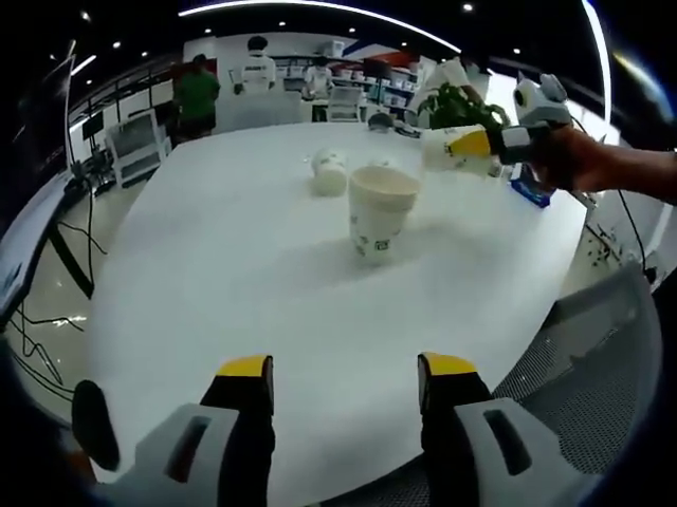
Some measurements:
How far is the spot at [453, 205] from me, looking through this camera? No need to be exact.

Approx. 0.43 m

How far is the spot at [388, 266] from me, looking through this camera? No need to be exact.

Approx. 0.28 m

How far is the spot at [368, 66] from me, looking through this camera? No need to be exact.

Approx. 3.00 m

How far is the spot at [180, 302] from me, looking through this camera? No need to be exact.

Approx. 0.21 m

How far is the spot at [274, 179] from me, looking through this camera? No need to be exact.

Approx. 0.45 m

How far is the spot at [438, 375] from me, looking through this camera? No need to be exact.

Approx. 0.08 m

